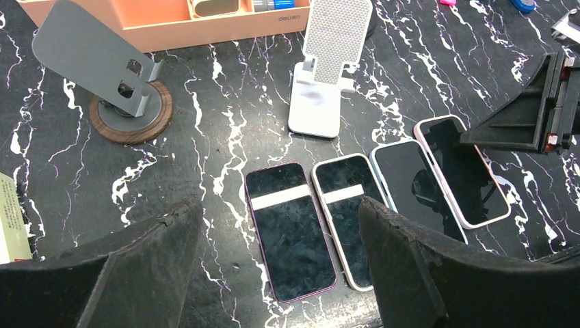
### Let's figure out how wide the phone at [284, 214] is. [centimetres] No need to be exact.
About 7 cm.

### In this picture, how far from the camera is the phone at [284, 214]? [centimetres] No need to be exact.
About 33 cm.

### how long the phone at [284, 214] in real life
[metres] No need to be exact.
About 0.14 m.

